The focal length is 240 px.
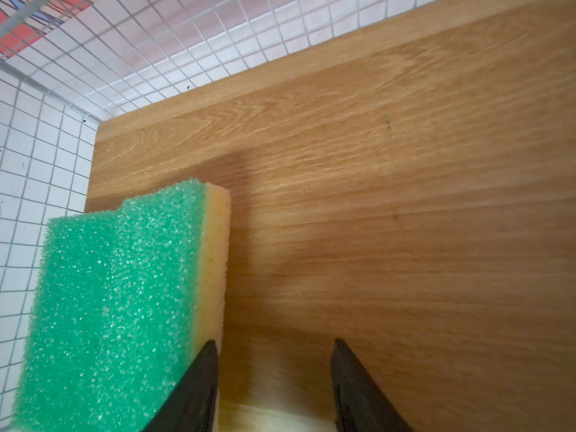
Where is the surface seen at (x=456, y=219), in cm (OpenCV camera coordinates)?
(6.1, 0.1, 9.3)

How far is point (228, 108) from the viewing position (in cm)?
14.2

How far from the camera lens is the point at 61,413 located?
0.367 feet

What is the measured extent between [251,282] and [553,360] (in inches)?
4.07

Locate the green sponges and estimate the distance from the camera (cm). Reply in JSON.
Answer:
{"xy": [114, 299], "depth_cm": 11.1}

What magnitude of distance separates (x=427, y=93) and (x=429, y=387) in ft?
0.34

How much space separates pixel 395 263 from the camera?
9.6 centimetres

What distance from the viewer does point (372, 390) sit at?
0.07m

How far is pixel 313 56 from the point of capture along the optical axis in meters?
0.13

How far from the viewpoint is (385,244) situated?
9.8 cm

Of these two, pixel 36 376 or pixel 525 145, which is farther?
pixel 36 376

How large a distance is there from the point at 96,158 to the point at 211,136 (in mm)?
106

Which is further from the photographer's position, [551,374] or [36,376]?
[36,376]

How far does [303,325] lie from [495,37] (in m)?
0.13

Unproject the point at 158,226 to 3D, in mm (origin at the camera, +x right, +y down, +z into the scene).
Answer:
(-61, 4, 110)

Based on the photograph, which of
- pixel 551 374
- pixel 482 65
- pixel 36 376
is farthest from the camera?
pixel 36 376

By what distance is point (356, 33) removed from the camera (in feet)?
0.41

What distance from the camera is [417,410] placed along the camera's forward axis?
85mm
